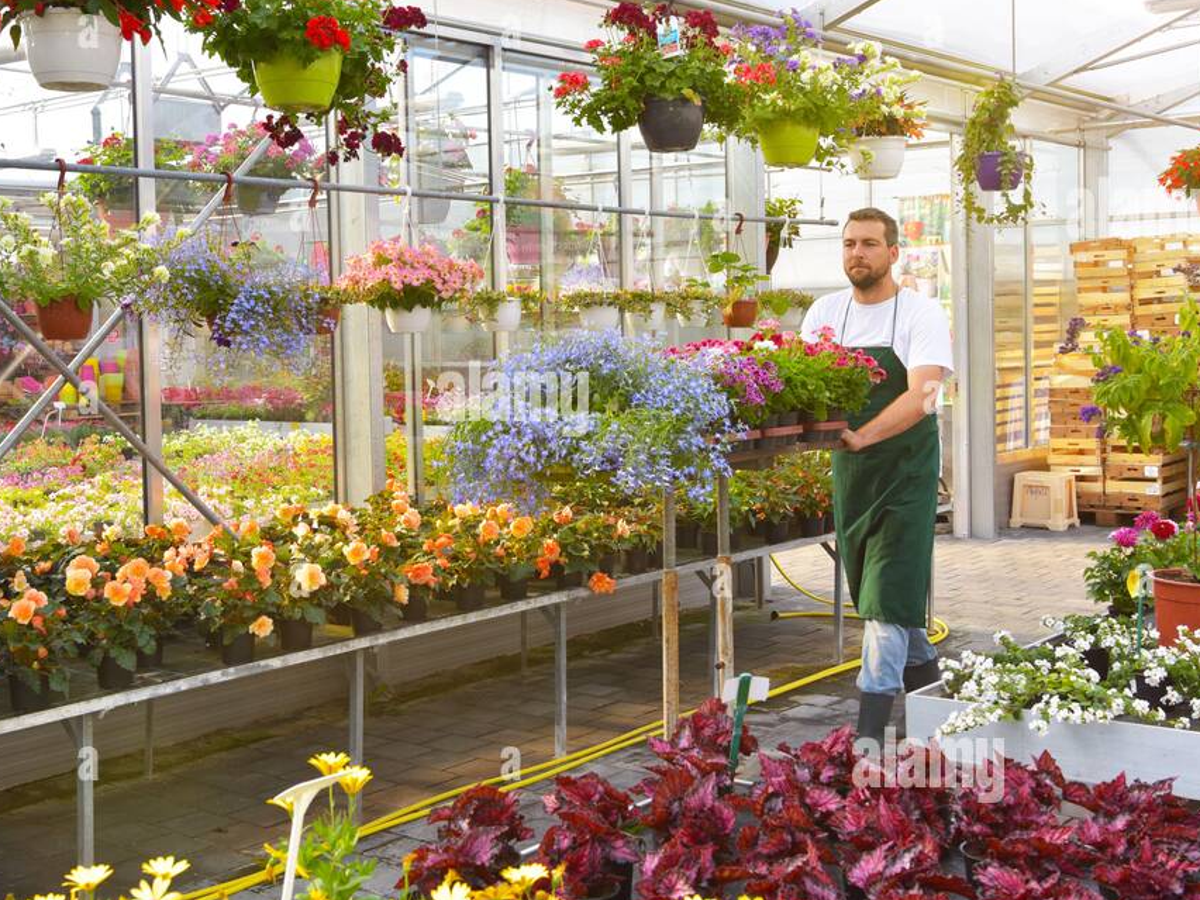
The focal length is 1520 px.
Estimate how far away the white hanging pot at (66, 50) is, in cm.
385.9
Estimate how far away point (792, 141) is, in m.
5.930
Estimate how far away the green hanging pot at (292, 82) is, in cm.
435.9
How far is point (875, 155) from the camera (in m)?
6.875
